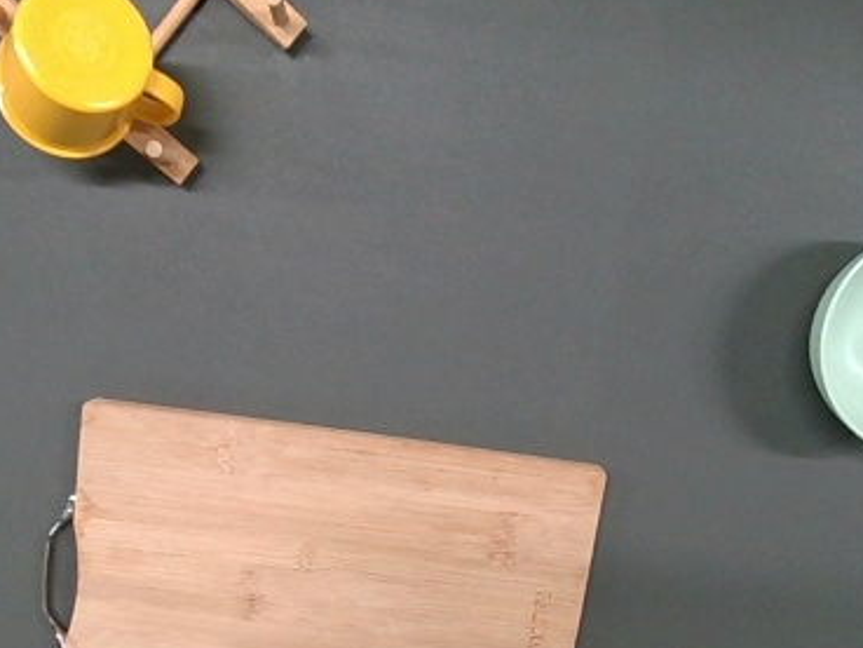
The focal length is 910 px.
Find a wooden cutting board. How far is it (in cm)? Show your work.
Location: (317, 604)
Opposite edges: (79, 574), (576, 638)
Size in pixels = sqrt((576 - 79)^2 + (638 - 574)^2) = 501 px
Real size: about 32.4 cm
Depth = focal length * real size / size in pixels = 910 * 32.4 / 501 = 58.9 cm
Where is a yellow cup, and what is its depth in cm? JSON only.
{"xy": [73, 62], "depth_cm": 43.8}
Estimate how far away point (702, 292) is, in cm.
56.1
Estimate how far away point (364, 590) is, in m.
0.58
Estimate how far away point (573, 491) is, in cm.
57.1
